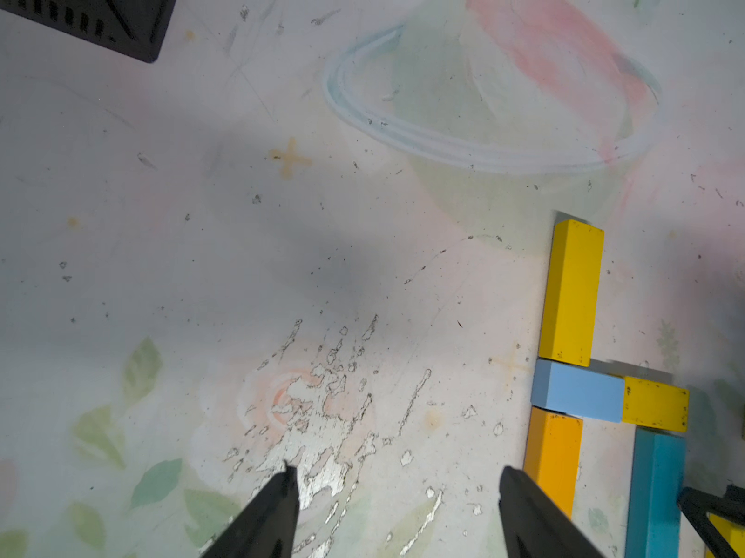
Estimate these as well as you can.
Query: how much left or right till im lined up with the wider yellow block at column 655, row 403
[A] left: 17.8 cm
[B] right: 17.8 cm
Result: [B] right: 17.8 cm
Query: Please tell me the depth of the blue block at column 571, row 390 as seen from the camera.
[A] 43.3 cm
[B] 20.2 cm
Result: [B] 20.2 cm
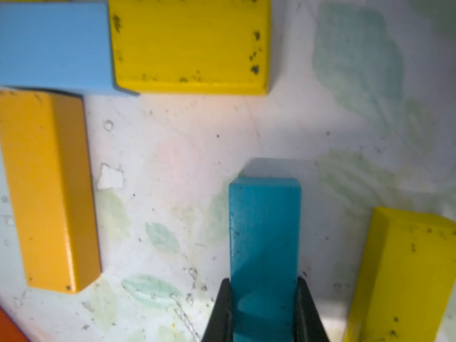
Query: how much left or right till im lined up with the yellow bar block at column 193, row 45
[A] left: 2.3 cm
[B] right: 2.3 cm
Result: [A] left: 2.3 cm
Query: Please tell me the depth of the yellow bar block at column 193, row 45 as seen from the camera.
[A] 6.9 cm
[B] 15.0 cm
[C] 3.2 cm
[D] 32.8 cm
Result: [A] 6.9 cm
